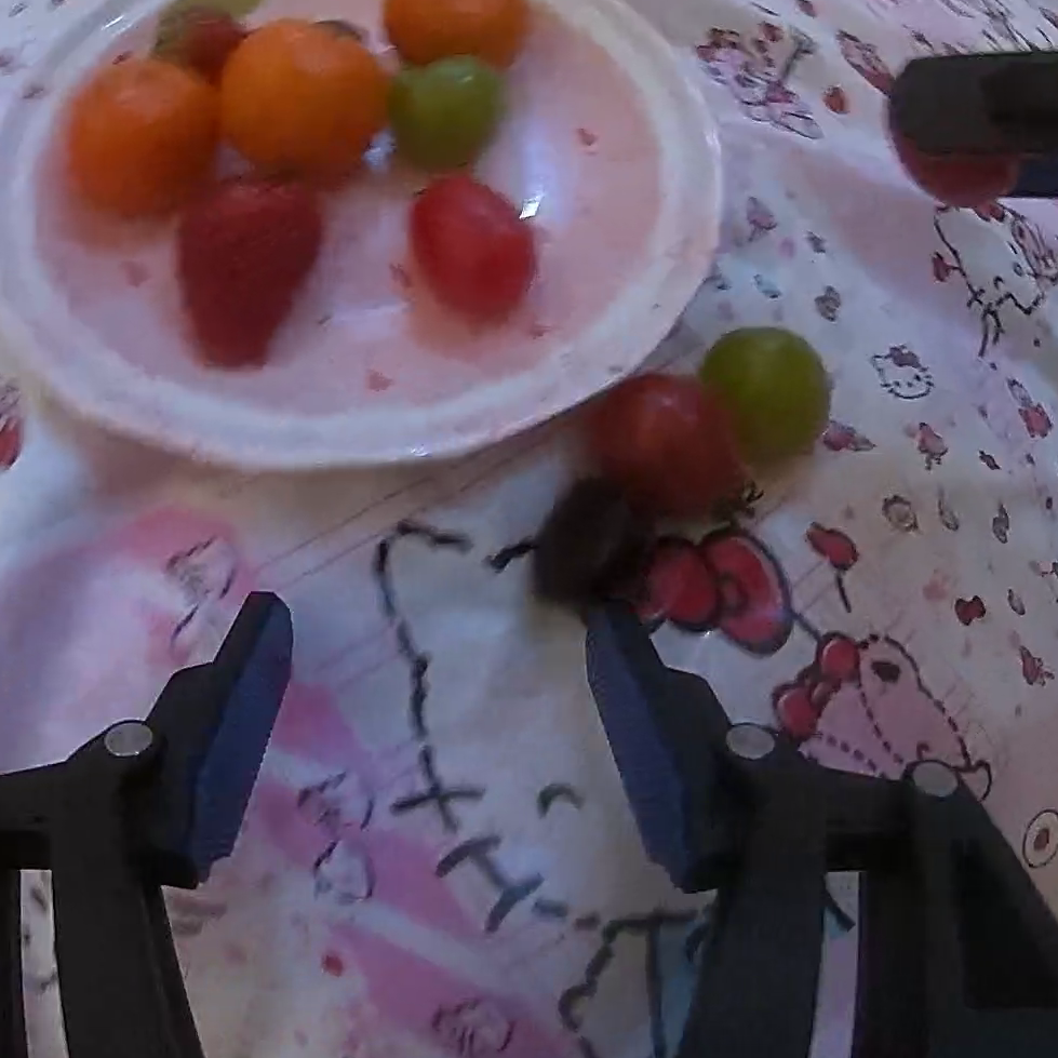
Poking the green grape at column 768, row 390 so it drifts away from the small dark fruit at column 590, row 543: left or right side, as the camera sees it?
left
Suppose the green grape at column 768, row 390 gets nudged to the left in the picture; would it end up more centred?
yes
